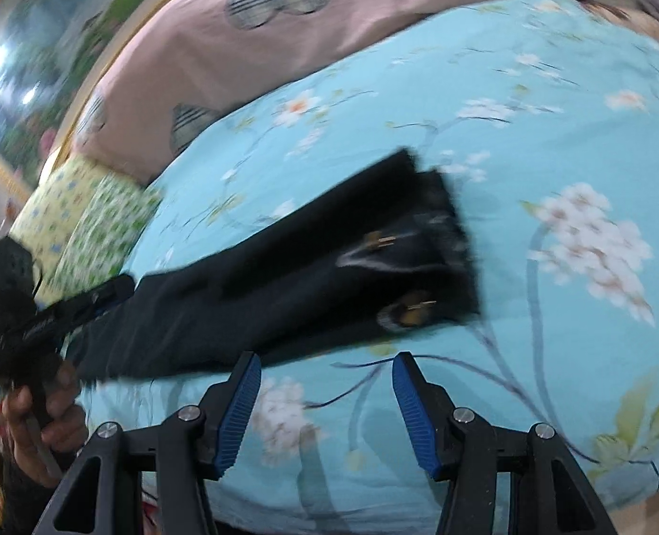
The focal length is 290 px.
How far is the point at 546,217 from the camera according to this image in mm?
115

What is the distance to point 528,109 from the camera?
16.4 centimetres

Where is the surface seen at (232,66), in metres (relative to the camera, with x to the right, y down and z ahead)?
(-0.211, -0.449, 0.512)

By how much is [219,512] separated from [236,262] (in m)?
0.183

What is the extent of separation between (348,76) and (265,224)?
33.5 cm

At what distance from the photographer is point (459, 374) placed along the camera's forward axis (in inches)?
4.10

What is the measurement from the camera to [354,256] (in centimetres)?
14.6

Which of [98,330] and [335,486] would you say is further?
[98,330]

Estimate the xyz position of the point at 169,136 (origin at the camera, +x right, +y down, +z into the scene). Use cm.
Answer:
(-41.5, -35.0, 63.1)

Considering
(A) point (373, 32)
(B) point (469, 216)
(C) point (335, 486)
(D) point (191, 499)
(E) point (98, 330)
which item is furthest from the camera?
(A) point (373, 32)

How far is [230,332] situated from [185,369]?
0.076 meters

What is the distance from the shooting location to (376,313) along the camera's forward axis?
0.460ft

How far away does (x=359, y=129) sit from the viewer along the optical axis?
0.987 feet

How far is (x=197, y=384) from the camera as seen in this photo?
0.212 metres

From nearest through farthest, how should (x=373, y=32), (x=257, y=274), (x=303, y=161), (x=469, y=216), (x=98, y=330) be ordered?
(x=469, y=216)
(x=257, y=274)
(x=303, y=161)
(x=98, y=330)
(x=373, y=32)

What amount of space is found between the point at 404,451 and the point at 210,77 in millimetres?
730

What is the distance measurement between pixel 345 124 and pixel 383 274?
0.273 metres

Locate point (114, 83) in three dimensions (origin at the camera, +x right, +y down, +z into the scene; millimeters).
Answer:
(-542, -482, 481)

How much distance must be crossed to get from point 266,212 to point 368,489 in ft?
0.938

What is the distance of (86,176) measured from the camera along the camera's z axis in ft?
2.033

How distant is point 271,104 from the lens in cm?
53.7

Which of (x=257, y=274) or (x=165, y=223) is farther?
(x=165, y=223)

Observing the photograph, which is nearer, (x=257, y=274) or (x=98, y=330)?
(x=257, y=274)
